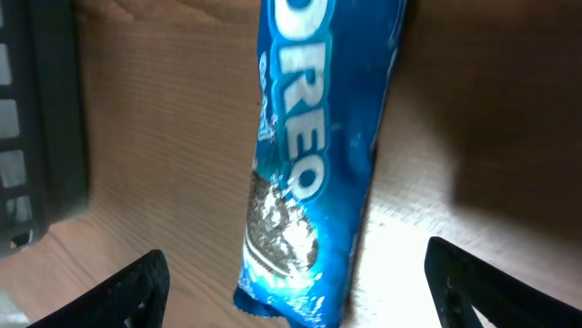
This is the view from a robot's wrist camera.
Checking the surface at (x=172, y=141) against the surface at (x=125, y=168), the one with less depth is the surface at (x=172, y=141).
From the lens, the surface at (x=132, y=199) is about 0.23 m away.
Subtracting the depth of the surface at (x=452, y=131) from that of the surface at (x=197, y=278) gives 0.10 m.
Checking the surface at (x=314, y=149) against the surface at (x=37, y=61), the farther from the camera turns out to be the surface at (x=37, y=61).
